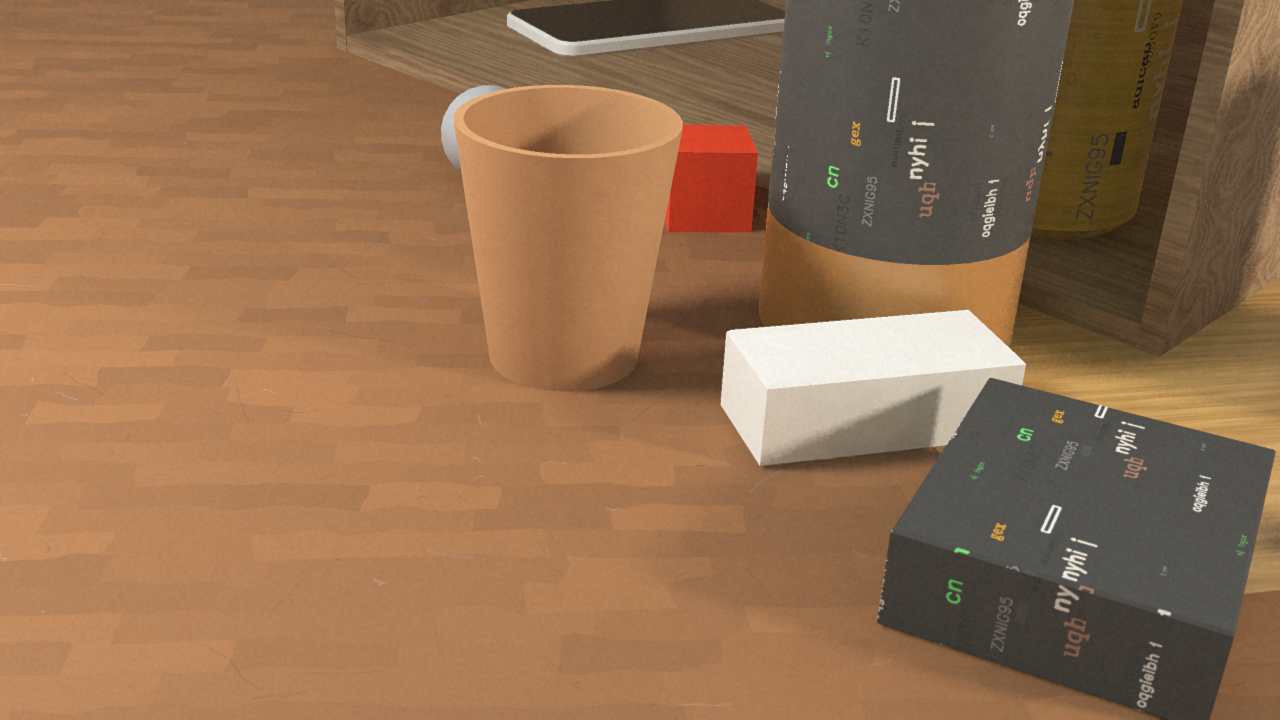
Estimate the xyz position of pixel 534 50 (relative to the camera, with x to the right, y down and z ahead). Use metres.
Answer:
(-0.055, -0.163, 0.752)

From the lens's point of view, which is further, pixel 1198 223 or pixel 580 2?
pixel 580 2

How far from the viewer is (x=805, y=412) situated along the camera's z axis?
405mm

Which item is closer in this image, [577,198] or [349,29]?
[577,198]

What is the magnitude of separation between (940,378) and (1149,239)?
0.617ft

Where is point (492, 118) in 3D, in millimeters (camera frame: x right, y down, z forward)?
(-46, -76, 448)

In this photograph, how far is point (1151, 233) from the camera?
1.839 feet

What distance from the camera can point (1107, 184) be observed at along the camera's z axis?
1.761ft

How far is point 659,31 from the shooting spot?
0.765 meters

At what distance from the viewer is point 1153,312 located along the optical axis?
48.1cm

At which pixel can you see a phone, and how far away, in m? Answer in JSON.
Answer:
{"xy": [642, 24], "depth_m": 0.776}

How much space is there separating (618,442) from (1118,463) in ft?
0.458

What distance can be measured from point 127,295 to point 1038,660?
1.071 feet

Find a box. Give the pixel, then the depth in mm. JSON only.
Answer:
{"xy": [1082, 548], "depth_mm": 332}

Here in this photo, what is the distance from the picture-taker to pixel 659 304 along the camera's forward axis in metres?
0.505

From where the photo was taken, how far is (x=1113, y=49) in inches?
20.09

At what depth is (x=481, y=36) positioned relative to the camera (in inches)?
30.36

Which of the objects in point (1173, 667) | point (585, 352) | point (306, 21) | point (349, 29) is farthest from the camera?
point (306, 21)

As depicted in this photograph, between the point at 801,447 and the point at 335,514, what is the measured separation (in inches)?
5.18
